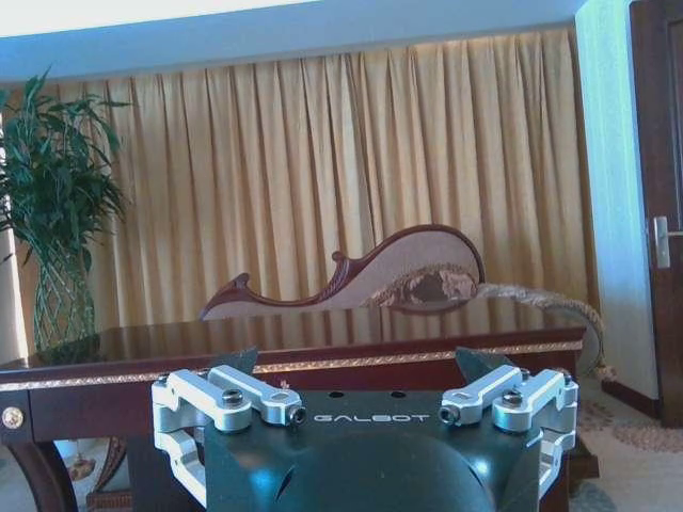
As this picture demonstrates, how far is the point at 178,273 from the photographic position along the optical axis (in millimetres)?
2966

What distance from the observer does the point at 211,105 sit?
2924mm

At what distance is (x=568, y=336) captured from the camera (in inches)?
30.09

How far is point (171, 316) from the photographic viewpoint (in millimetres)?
2956

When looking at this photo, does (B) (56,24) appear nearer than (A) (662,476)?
No

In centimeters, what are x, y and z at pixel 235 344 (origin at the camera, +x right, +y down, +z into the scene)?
(-21.4, 17.9, 87.8)

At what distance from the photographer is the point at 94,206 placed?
244.4 centimetres

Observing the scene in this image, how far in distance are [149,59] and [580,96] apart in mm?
2808

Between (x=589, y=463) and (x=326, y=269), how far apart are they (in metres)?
1.83

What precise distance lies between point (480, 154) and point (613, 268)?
111.1 cm

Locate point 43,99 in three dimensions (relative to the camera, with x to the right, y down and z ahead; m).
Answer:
(-1.644, -0.892, 2.315)

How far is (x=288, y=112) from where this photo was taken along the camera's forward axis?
290.1cm

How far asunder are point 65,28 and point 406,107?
2.03 m

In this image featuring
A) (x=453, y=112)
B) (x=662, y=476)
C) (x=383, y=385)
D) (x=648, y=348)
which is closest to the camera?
(x=383, y=385)

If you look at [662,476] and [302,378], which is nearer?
[302,378]

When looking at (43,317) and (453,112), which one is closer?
(43,317)

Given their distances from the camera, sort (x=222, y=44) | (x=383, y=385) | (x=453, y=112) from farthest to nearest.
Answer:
(x=453, y=112), (x=222, y=44), (x=383, y=385)

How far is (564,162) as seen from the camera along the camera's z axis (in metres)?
2.82

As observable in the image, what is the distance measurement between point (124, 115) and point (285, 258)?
5.037 feet

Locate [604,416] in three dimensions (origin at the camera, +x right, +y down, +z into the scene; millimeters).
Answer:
(1328, 784, 2059)

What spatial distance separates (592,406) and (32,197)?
3.12m

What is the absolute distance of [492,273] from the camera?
9.404ft

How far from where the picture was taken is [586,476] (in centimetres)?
159.3
